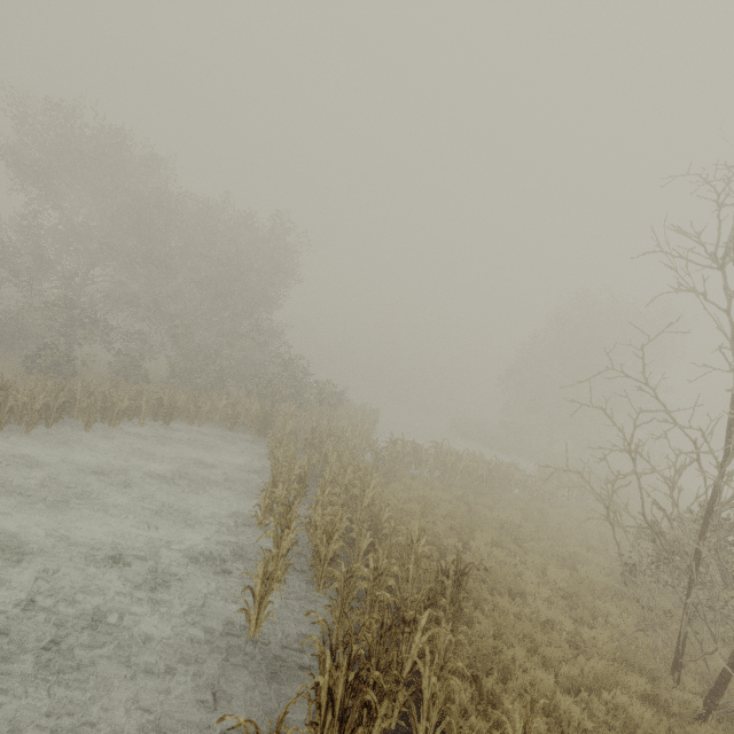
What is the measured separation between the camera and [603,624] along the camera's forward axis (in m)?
8.47

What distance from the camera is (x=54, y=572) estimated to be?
688 centimetres

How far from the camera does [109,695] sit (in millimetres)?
4867

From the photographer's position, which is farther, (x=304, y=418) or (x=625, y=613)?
(x=304, y=418)

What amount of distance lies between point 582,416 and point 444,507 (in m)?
28.8

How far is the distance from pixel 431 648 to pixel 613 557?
31.4 ft

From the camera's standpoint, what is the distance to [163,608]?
21.6ft

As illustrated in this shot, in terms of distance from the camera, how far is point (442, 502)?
45.9 feet

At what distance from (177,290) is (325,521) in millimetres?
24927

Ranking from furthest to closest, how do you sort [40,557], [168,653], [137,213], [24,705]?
1. [137,213]
2. [40,557]
3. [168,653]
4. [24,705]

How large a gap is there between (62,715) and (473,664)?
5.90 meters

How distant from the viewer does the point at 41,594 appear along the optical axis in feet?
20.7

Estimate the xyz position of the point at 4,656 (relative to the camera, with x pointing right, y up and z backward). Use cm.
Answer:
(-504, -402, -510)

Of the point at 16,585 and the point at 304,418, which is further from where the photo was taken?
the point at 304,418

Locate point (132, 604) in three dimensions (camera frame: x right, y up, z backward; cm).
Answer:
(-415, -421, -650)

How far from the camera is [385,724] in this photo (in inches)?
162

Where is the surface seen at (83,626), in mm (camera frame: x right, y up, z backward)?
(-4523, -4139, -5848)

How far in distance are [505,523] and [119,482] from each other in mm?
13501

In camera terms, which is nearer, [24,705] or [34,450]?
[24,705]

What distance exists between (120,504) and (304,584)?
5654mm

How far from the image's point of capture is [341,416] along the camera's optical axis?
25.0 m

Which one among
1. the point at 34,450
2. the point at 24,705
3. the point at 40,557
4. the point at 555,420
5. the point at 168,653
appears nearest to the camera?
the point at 24,705

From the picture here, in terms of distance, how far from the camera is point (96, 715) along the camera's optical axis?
15.1 ft
